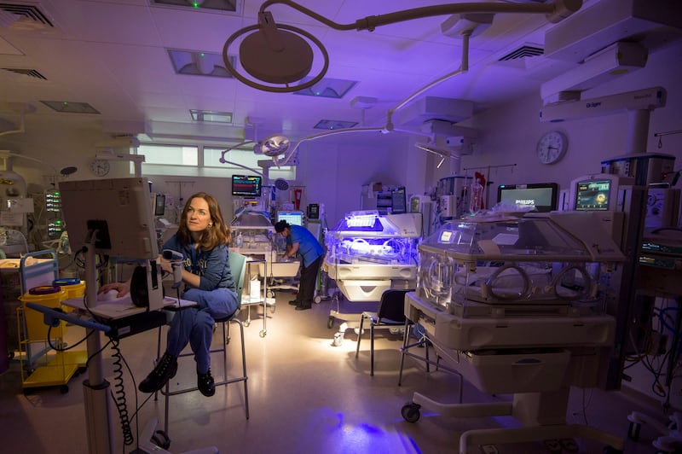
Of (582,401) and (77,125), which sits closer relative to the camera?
(582,401)

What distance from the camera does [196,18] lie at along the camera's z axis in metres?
2.72

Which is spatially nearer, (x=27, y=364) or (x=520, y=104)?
(x=27, y=364)

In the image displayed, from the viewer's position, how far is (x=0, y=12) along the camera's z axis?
2576 millimetres

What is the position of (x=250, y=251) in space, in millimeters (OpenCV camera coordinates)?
(-1128, 302, 4348)

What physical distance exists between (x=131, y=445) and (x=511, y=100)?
5.22m

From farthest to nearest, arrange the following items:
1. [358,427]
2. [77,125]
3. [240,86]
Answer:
[77,125]
[240,86]
[358,427]

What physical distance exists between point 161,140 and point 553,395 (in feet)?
25.4

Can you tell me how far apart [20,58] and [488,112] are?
5.54 meters

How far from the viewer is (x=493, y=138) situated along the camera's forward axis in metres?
4.93

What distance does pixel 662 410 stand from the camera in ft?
8.69

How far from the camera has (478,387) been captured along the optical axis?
1875 mm

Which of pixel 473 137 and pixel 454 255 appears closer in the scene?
pixel 454 255

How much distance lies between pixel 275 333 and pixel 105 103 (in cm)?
420

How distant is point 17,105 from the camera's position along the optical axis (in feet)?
16.8

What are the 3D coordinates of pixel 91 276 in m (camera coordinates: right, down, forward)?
(-1.15, 0.23, 1.61)

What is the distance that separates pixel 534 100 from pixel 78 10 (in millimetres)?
4621

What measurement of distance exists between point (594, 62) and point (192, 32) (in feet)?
10.3

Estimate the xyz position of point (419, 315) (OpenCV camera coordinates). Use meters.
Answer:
(0.50, 0.56, 2.23)

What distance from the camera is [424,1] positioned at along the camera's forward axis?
248cm

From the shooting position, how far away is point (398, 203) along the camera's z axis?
6.47m

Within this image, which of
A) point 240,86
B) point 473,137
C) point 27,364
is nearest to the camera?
point 27,364

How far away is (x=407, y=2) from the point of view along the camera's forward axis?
2494mm
